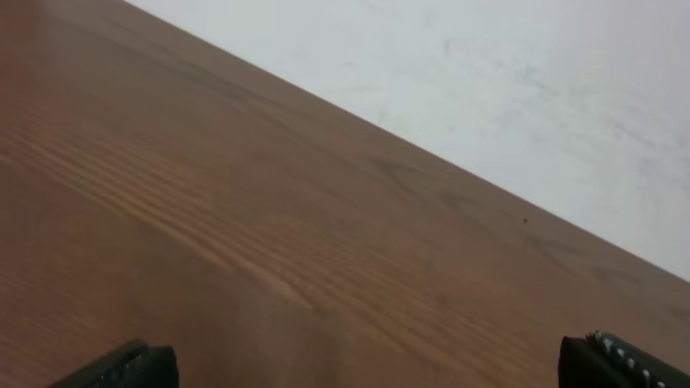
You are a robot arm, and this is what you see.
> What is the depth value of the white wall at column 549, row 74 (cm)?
about 53.4 cm
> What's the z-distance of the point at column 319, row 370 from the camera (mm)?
about 279 mm
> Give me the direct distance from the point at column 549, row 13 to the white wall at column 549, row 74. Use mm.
about 68 mm
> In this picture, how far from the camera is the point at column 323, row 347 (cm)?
about 29.4 cm
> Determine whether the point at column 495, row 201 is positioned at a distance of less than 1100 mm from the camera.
yes
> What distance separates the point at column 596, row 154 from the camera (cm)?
about 56.4 cm
